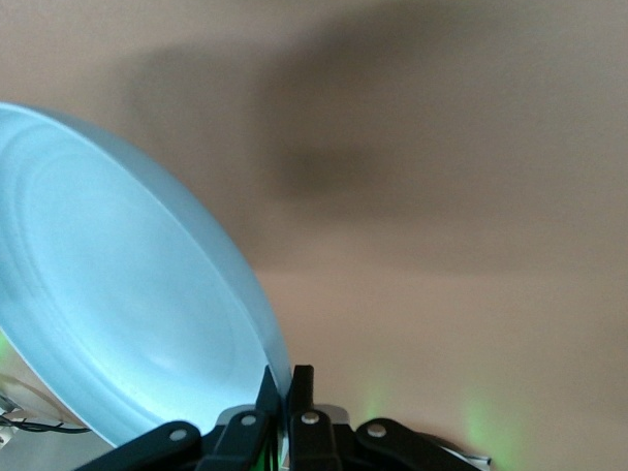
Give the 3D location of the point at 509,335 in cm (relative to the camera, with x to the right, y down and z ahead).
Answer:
(17.8, 9.0, 35.9)

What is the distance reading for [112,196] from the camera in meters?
0.161

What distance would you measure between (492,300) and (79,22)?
0.376 m

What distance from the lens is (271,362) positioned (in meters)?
0.132

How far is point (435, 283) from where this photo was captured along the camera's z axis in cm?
33.7

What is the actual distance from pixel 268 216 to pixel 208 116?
93 millimetres

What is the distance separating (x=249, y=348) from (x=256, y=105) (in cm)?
17.0

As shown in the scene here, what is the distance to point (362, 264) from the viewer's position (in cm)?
34.6

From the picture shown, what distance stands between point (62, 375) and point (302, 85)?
218 mm

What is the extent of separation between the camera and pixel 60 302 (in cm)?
21.2

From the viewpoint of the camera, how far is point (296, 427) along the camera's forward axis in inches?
4.40

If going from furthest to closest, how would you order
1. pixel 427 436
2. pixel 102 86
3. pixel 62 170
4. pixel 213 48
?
1. pixel 427 436
2. pixel 102 86
3. pixel 213 48
4. pixel 62 170

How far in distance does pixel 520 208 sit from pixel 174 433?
0.250m

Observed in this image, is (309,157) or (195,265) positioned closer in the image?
(195,265)

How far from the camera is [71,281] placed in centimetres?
20.3

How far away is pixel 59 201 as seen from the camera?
17.3cm

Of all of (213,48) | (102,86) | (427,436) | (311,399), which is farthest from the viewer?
(427,436)

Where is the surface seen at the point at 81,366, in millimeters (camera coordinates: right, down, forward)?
(-130, 73, 221)

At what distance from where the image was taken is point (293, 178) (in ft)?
0.997

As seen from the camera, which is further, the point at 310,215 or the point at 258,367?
the point at 310,215

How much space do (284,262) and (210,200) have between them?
0.087 metres

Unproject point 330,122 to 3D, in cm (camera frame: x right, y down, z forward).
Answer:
(1.1, -7.4, 26.4)

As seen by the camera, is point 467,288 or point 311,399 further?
point 467,288
